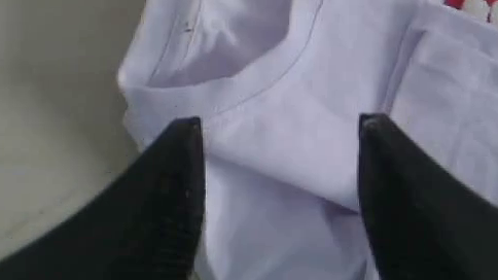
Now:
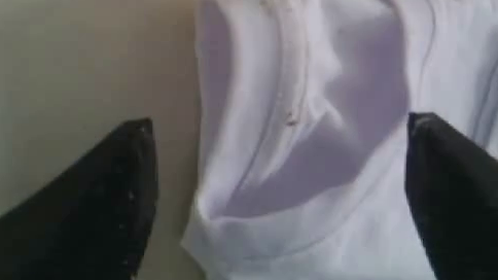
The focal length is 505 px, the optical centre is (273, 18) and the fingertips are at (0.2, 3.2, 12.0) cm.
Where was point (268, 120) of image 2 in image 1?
[172, 27]
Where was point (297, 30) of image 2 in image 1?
out of view
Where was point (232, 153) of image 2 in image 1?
[145, 45]
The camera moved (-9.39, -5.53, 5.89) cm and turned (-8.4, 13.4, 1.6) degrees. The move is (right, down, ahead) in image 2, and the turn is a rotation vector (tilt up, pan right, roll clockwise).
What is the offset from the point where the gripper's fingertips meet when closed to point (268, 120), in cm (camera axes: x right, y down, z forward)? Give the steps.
Same point in image 1: (172, 27)
Lens distortion: small
Corrected for the turn = (172, 27) rotated by (8.4, -13.4, -1.6) degrees = (38, -45)
Shift in x = 38 - 268 = -230 px
Pixels from centre = 38 - 273 = -235 px
Depth = (focal length * move right - pixels from centre * move ahead) / shift = (505 * (-9.39) - (-235) * 5.89) / (-230) = (-4741.95 - (-1384.15)) / (-230) = -3357.8 / (-230) = 14.6 cm
Right of the camera = (x - centre x) * depth / focal length = (268 - 273) * 14.6 / 505 = -0.1 cm
Down from the camera = (y - centre y) * depth / focal length = (120 - 18) * 14.6 / 505 = 2.9 cm
Offset = (right, down, depth) - fingertips = (-0.1, 2.9, 14.6) - (0.2, 3.2, 12.0) = (-0.3, -0.3, 2.6) cm
Would closing now pinch that exact spot? no
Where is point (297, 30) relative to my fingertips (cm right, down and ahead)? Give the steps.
Same point in image 1: out of view, so can't triangulate
Estimated depth ~ 15.1 cm
Right of the camera = (x - centre x) * depth / focal length = (297 - 273) * 15.1 / 505 = 0.7 cm
Down from the camera = (y - centre y) * depth / focal length = (30 - 18) * 15.1 / 505 = 0.4 cm
Offset = (right, down, depth) - fingertips = (0.7, 0.4, 15.1) - (0.2, 3.2, 12.0) = (0.5, -2.8, 3.1) cm
Would closing now pinch that exact spot? no
